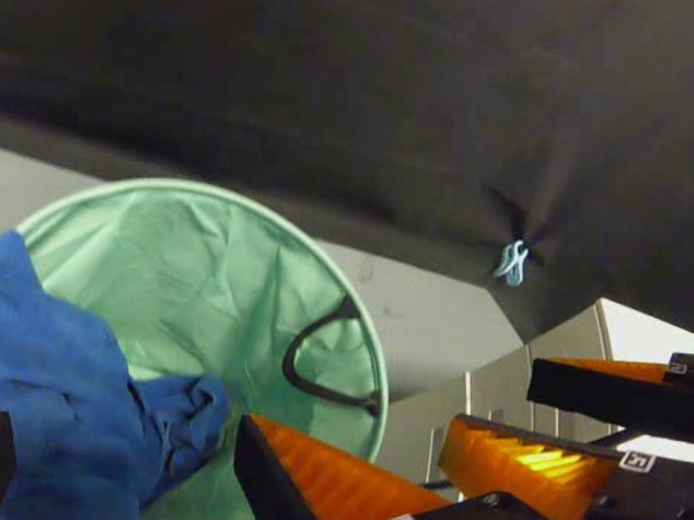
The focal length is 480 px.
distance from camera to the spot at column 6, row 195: 60.0 cm
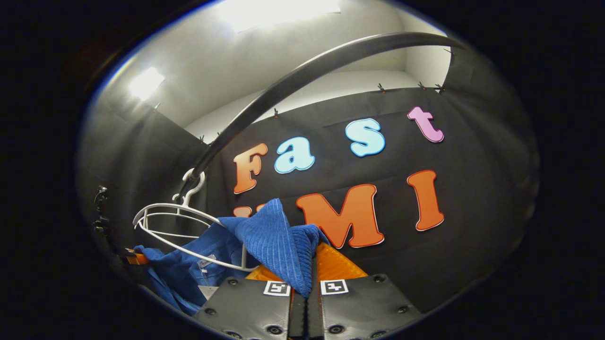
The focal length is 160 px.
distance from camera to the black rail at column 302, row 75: 9.9 cm
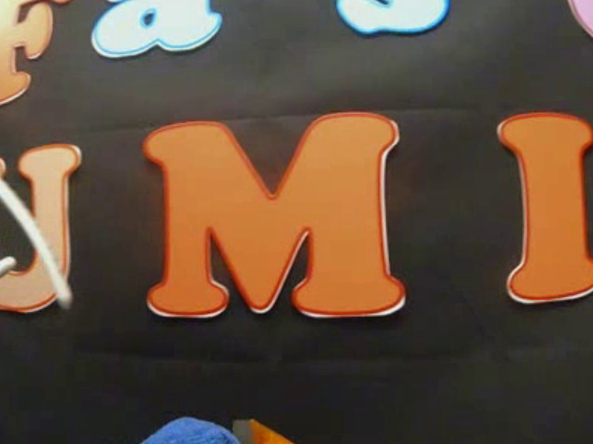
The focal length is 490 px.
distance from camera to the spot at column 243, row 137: 73.4 cm
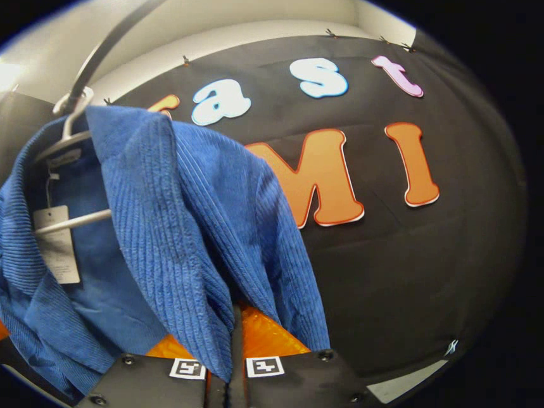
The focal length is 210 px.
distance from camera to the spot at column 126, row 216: 8.2 cm
